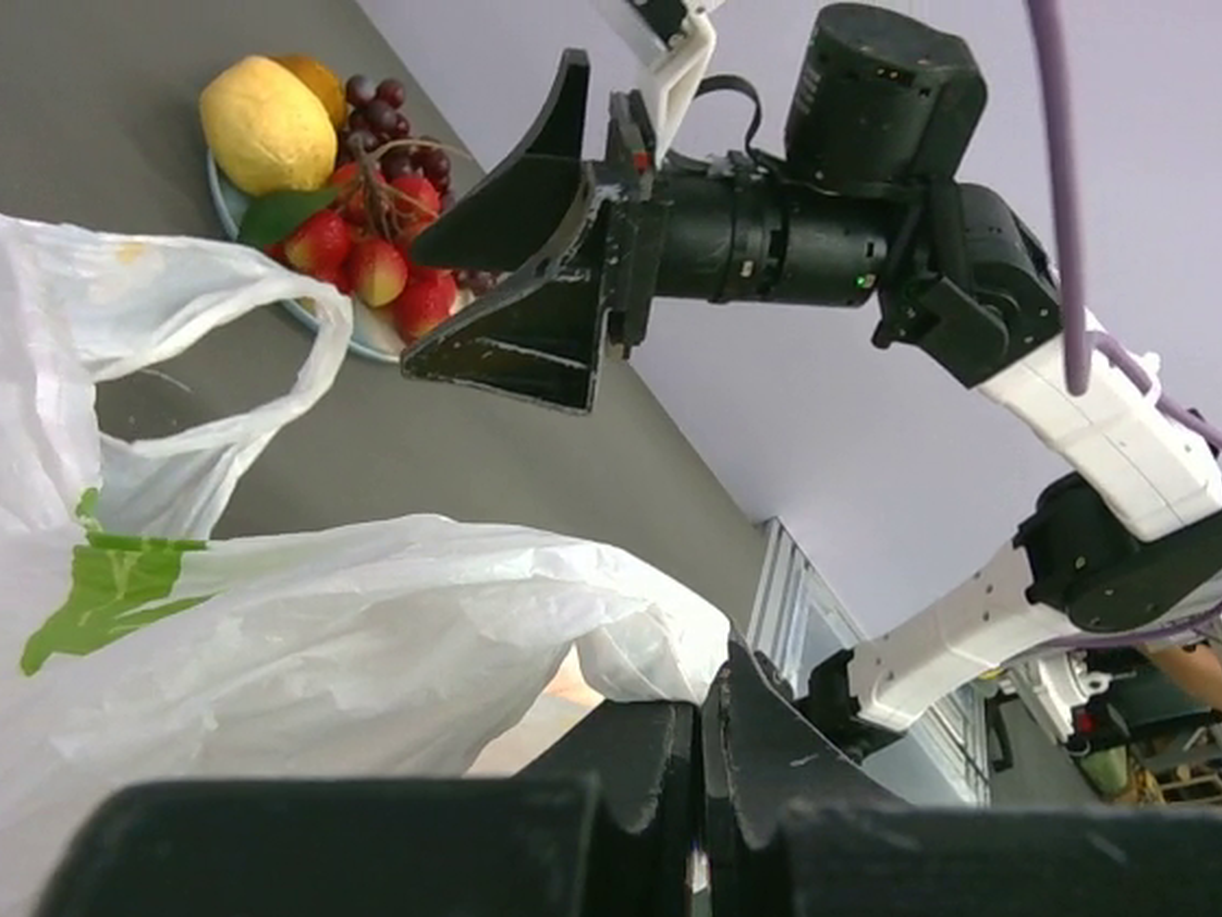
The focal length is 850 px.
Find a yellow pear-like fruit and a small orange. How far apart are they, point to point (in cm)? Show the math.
Yellow pear-like fruit: at (269, 125), depth ≈ 49.6 cm
Small orange: at (316, 83), depth ≈ 56.7 cm
Offset across the image ≈ 6.1 cm
Depth offset = 56.7 − 49.6 = 7.1 cm
Total distance = √(offset across the image² + depth offset²) = √(6.1² + 7.1²) = 9.4 cm
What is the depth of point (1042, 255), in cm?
40.0
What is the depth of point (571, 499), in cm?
71.9
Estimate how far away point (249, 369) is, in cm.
50.7
